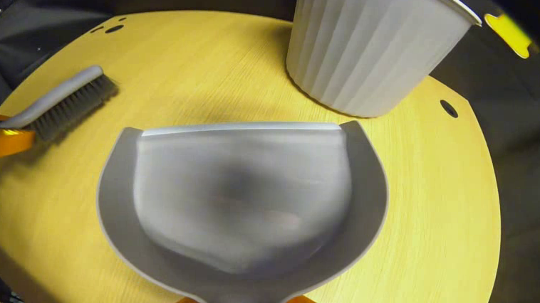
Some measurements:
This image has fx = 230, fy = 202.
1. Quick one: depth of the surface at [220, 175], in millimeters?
173
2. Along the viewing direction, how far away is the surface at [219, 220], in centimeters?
15.7
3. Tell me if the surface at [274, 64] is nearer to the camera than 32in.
yes
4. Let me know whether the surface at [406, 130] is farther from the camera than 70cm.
no
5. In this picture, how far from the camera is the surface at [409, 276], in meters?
0.179
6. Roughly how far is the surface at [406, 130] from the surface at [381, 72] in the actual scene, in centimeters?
13.3
